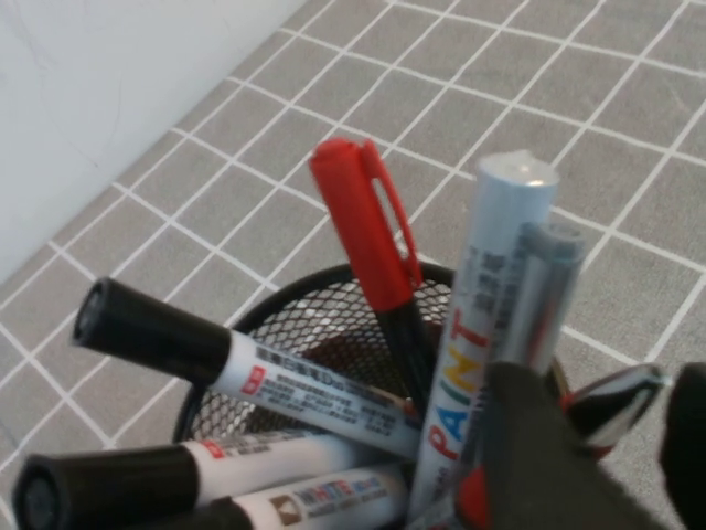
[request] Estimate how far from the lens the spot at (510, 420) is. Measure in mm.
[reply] 97
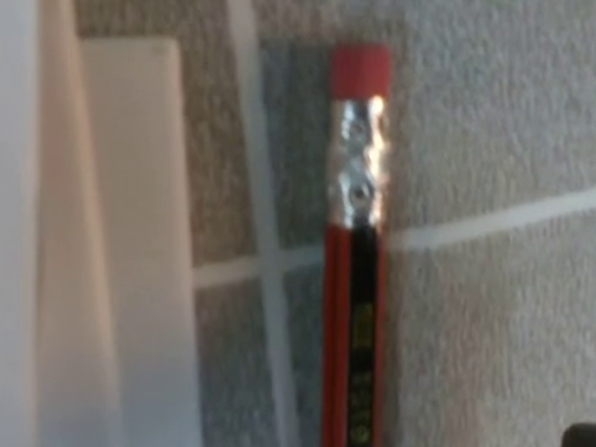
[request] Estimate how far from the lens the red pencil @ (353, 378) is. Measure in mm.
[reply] 121
